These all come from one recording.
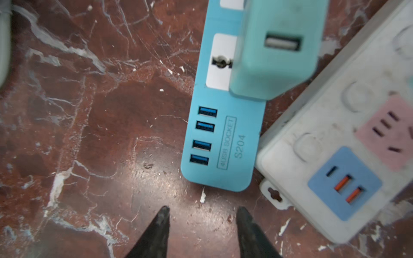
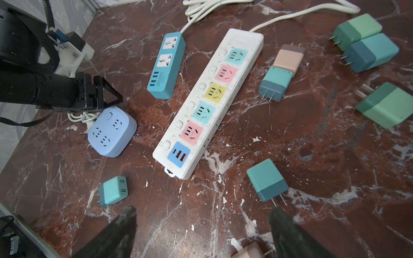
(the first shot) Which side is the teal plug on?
right
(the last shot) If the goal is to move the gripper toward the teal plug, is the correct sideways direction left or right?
left
